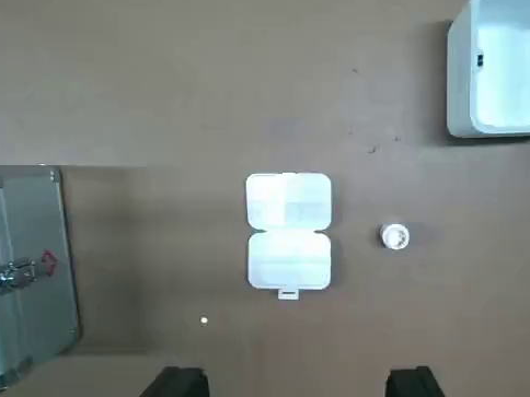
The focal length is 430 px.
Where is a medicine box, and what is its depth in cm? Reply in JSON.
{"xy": [287, 234], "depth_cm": 56.5}
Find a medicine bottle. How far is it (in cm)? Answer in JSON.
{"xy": [395, 236], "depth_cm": 53.6}
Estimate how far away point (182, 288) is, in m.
0.596
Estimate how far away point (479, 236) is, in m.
0.575
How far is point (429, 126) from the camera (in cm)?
55.1
